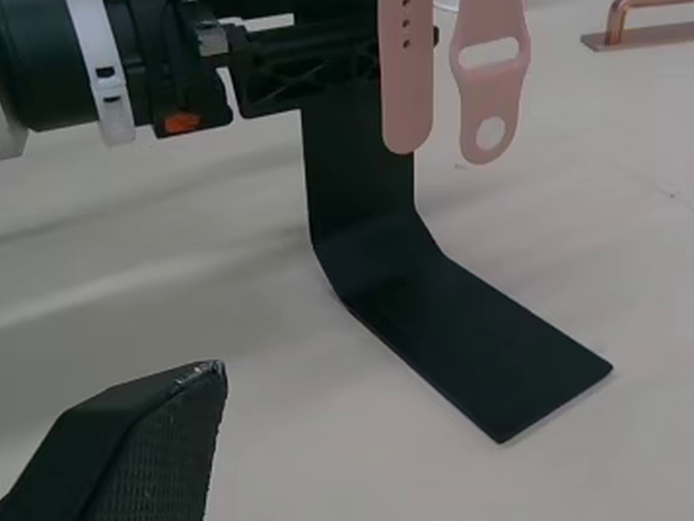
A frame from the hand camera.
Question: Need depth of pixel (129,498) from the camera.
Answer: About 7.1 centimetres from the camera.

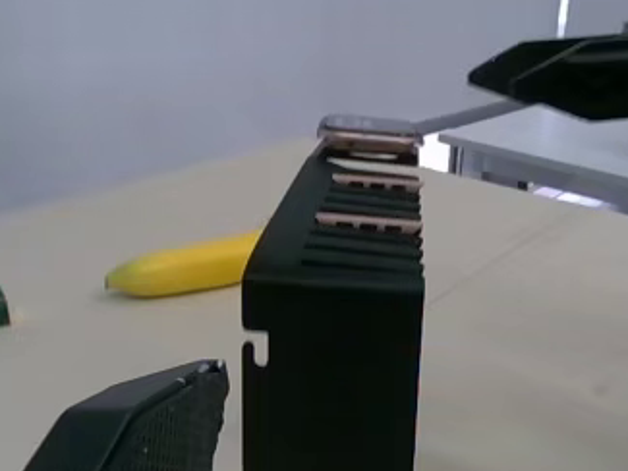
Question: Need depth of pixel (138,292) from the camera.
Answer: About 55.4 centimetres from the camera.

